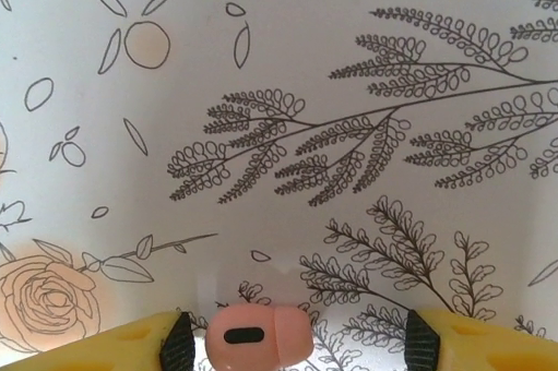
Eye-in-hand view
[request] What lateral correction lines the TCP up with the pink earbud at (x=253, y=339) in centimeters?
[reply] left 0.9 cm
